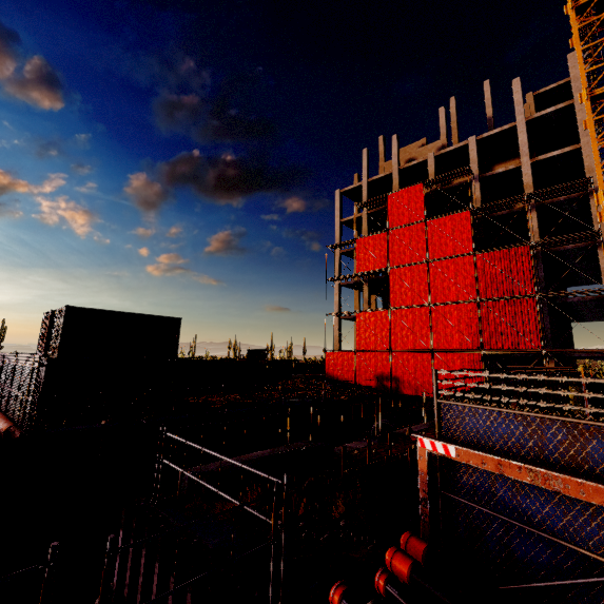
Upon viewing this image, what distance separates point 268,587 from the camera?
4475 mm

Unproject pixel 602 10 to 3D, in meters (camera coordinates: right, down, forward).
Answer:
(14.76, -14.31, 15.40)

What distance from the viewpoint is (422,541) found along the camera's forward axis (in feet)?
13.5

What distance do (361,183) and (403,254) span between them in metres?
12.5

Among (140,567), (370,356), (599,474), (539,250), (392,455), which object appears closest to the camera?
(599,474)

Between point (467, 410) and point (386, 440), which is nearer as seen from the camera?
point (467, 410)

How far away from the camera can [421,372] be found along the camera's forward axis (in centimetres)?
2930

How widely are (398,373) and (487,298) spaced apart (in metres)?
9.99

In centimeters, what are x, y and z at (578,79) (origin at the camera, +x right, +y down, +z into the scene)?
(2209, -1775, 2538)

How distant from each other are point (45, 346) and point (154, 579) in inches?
718

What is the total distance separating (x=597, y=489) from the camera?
2.78 meters

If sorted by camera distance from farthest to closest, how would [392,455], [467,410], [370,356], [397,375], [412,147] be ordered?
[412,147] → [370,356] → [397,375] → [392,455] → [467,410]

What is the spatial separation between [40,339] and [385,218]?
112 feet

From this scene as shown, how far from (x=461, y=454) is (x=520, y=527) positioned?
851 mm

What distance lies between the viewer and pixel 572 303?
82.1 feet

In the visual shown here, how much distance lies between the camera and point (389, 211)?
3371cm

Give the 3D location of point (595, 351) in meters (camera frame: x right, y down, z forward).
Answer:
(19.10, 3.17, 21.42)

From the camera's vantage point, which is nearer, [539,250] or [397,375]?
[539,250]

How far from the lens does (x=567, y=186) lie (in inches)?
944

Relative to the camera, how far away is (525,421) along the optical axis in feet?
11.9

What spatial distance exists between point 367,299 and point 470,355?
12.5 metres

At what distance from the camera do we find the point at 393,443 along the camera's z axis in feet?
38.7

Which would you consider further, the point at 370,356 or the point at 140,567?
the point at 370,356
